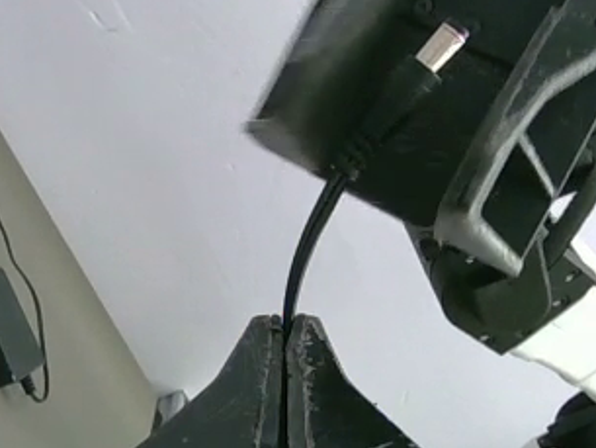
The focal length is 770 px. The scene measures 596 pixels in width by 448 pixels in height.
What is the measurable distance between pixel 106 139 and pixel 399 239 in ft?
1.011

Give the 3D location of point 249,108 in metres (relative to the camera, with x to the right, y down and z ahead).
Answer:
(-0.047, -0.110, 0.732)

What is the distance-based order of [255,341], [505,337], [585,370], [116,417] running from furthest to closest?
[116,417] → [585,370] → [505,337] → [255,341]

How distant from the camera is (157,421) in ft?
2.547

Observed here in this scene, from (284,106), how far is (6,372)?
0.402 m

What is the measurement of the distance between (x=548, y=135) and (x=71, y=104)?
597 mm

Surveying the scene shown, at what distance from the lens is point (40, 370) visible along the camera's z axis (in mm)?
580

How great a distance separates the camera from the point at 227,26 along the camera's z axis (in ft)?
2.306

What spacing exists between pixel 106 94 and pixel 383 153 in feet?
1.829

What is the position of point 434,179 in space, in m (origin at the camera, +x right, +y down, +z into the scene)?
(0.037, -0.012, 0.211)

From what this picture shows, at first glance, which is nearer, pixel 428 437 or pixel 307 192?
pixel 307 192

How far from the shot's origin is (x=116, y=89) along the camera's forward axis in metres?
0.719

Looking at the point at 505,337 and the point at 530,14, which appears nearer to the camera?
the point at 530,14

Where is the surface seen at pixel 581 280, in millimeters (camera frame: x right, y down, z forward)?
(130, 26, 353)

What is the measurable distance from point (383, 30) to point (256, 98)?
527 millimetres

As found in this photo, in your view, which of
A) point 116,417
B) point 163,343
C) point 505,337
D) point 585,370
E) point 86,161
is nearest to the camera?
point 505,337

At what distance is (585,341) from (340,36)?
0.279 metres

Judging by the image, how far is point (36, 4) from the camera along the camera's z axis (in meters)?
0.685

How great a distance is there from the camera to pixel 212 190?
76.4cm

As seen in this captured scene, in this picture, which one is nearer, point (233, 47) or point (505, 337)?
point (505, 337)

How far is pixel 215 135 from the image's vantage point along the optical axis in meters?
0.742

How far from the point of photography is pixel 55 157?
735 millimetres

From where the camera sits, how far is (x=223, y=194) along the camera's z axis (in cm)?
76.6
